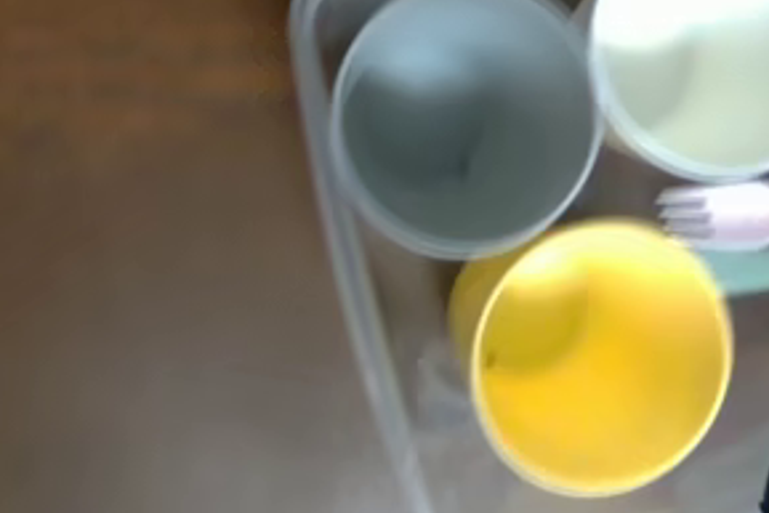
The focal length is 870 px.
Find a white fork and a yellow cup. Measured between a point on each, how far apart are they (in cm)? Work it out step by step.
White fork: pixel (738, 213), depth ≈ 33.3 cm
Yellow cup: pixel (589, 314), depth ≈ 30.5 cm
Gap across the image ≈ 7.4 cm
Depth gap = 33.3 - 30.5 = 2.8 cm
Distance = sqrt(gap across the image^2 + depth gap^2) = sqrt(7.4^2 + 2.8^2) = 7.9 cm
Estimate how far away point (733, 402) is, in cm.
34.1
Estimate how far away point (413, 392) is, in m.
0.332
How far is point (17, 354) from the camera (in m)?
0.320
